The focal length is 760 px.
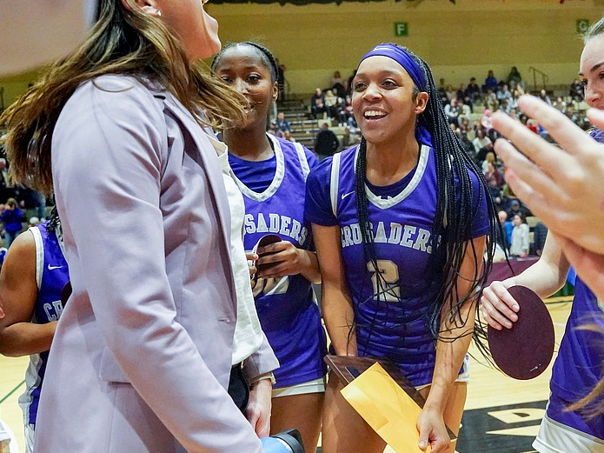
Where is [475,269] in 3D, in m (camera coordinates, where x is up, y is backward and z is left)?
(-0.15, -2.57, -0.59)

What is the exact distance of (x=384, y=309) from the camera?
2.63 m

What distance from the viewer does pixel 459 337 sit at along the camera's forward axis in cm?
251

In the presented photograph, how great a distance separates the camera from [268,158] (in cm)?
300

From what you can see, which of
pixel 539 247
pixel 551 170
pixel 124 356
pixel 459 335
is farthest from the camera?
pixel 539 247

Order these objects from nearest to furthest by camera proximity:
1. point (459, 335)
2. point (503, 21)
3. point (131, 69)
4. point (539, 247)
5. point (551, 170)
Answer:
point (551, 170)
point (131, 69)
point (459, 335)
point (539, 247)
point (503, 21)

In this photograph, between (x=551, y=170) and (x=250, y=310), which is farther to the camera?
(x=250, y=310)

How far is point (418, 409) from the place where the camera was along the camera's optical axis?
2.43 meters

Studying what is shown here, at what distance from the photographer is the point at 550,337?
205 cm

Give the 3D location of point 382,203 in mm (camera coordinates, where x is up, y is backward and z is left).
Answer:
(78, -2636, -282)

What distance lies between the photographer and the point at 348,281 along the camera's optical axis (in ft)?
8.97

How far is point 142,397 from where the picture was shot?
4.36 ft

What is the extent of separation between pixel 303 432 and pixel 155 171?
1616 mm

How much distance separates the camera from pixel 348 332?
266 centimetres

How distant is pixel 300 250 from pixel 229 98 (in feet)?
3.27

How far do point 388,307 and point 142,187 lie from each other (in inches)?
58.3

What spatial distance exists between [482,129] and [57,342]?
1640 centimetres

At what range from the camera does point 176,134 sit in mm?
1451

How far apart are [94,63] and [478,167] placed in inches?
65.4

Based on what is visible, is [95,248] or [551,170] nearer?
[551,170]

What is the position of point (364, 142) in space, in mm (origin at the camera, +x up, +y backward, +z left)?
(311, -2807, -232)

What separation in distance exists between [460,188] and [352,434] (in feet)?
3.01

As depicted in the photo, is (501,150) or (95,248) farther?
(95,248)
